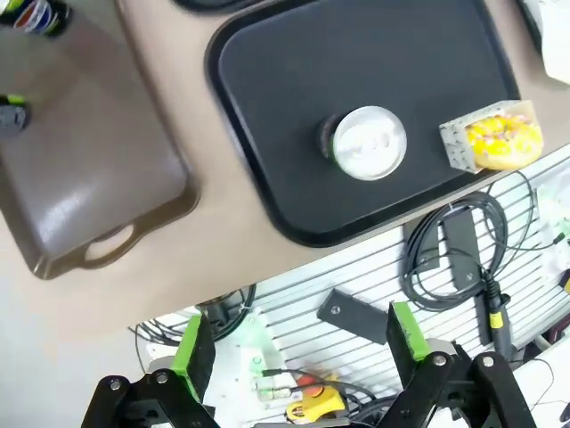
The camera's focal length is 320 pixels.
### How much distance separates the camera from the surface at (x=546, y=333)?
25.3 inches.

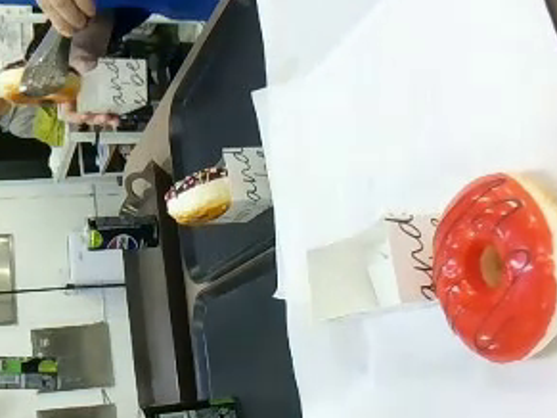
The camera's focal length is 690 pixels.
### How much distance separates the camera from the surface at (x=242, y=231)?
29.1 inches.

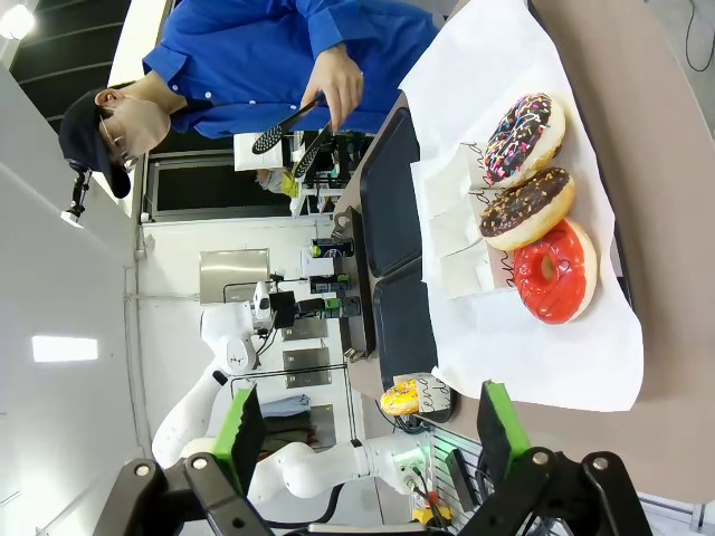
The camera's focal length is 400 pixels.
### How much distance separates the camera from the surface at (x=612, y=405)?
9.8 inches.

